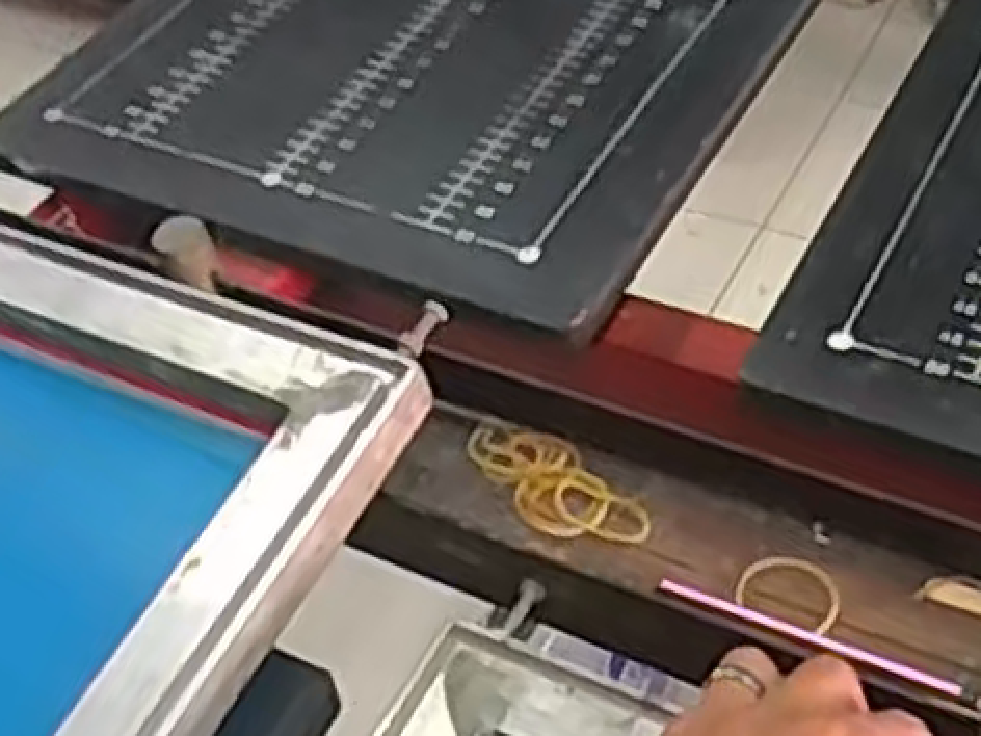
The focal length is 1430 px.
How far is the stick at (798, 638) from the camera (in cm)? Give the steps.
Opposite edges: (658, 585), (965, 696)
Real size: about 12.1 cm
Size in the image = sqrt((965 - 658)^2 + (696 - 585)^2) = 326 px
Distance from the camera = focal length * real size / size in the image = 1430 * 12.1 / 326 = 53.1 cm
